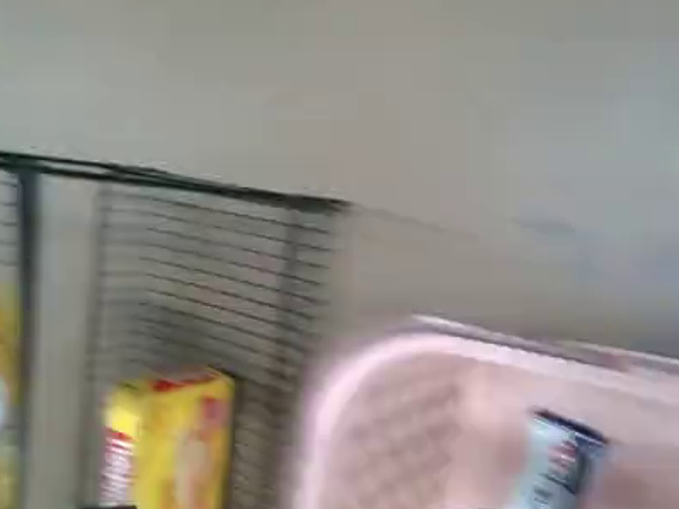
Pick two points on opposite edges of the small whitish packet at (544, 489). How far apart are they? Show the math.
Actual size ≈ 3.8 cm
Edges: (518, 480), (580, 503)
Apparent size = √((580 − 518)² + (503 − 480)²) = 66 px
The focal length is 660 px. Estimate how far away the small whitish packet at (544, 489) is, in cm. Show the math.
Depth = focal length × actual size ÷ apparent size = 660 × 3.8 ÷ 66 = 38.0 cm
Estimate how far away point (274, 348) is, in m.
0.507
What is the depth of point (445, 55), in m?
0.425
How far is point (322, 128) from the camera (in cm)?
47.1
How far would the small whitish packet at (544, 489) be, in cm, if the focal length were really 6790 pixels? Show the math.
Depth = focal length × actual size ÷ apparent size = 6790 × 3.8 ÷ 66 = 390.9 cm
